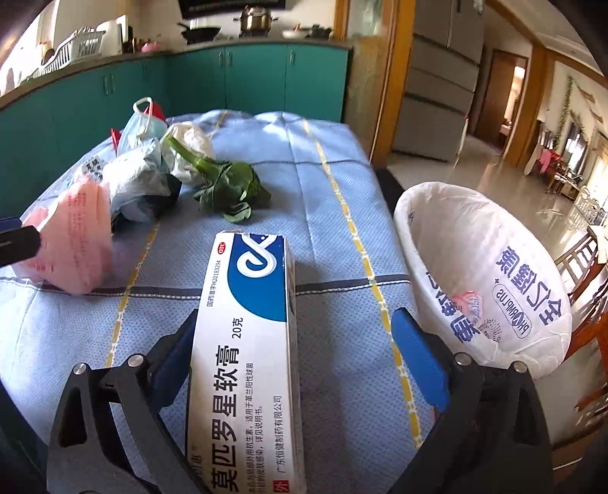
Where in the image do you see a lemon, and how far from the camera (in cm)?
I can't answer that: there isn't a lemon in the photo.

Point to the lined bin, then give the depth in cm.
(490, 274), 29 cm

Point to an ointment box, then give the depth in cm.
(247, 342), 9 cm

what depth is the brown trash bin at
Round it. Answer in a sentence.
I can't tell, because I don't see any brown trash bin.

